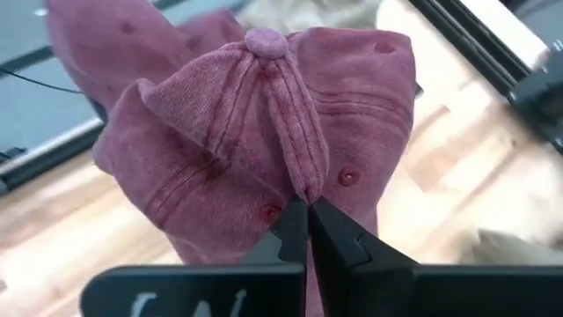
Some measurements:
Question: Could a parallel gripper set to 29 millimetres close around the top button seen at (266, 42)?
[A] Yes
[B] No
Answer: A

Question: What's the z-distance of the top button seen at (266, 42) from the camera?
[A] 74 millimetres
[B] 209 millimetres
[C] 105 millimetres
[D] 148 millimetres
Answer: C

